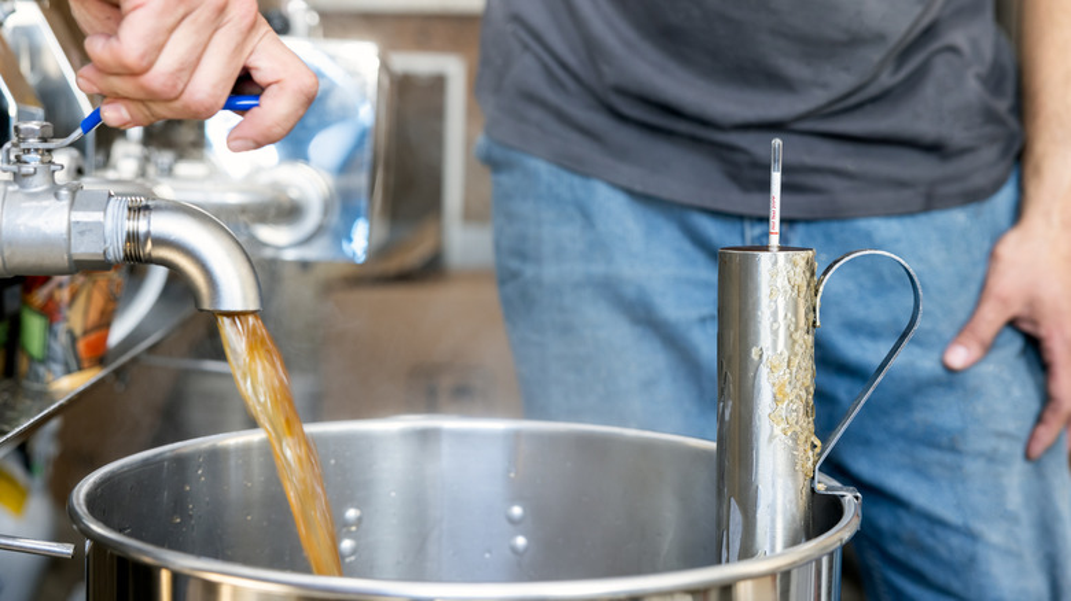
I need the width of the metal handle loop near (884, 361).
My estimate is 4.6 centimetres.
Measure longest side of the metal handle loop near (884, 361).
Roughly 12.7 centimetres.
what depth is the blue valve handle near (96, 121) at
Roughly 86.0 centimetres from the viewpoint.
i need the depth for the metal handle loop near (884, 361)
Estimated at 86.1 centimetres.
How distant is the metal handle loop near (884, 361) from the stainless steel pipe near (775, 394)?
It comes to 6.7 centimetres.
